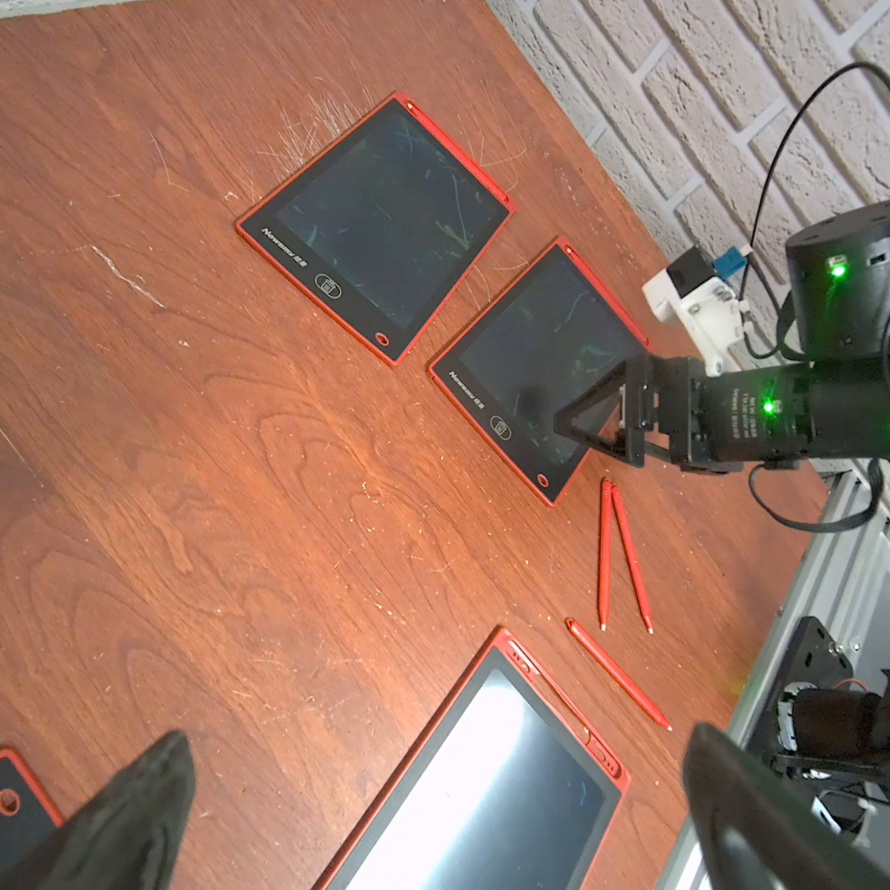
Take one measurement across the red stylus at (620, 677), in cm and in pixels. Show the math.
True span ≈ 11.8 cm
Edge pixels: (567, 619), (670, 730)
Span in the image = √((670 − 567)² + (730 − 619)²) = 151 px
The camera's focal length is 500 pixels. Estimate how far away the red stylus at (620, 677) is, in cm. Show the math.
Distance from the camera = focal length × true span ÷ span in the image = 500 × 11.8 ÷ 151 = 39.1 cm
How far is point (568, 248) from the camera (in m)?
0.48
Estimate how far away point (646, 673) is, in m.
0.39
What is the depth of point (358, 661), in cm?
30.4
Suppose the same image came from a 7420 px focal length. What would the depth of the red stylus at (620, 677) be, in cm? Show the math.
Distance from the camera = focal length × true span ÷ span in the image = 7420 × 11.8 ÷ 151 = 579.8 cm
